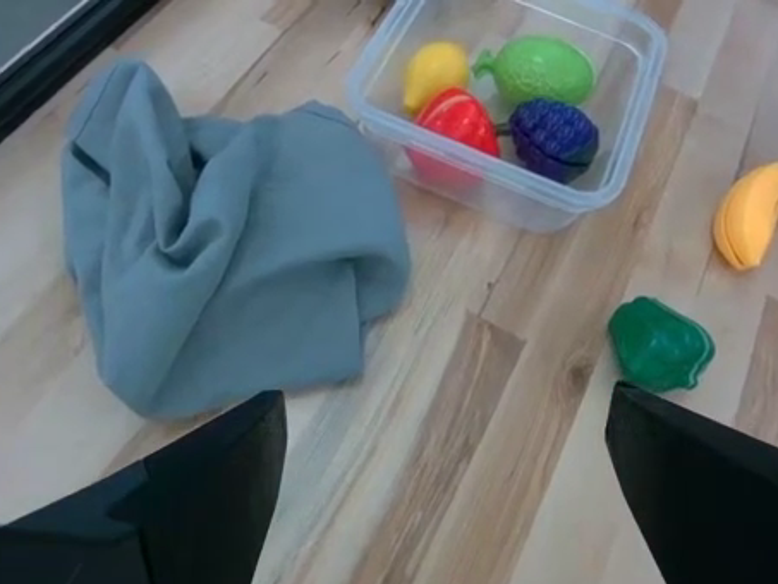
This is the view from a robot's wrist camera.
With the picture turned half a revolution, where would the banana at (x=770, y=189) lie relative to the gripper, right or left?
left
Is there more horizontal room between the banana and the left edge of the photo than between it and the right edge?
yes
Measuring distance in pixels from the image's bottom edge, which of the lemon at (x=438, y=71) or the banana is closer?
the banana
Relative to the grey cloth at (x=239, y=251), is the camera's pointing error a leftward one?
no
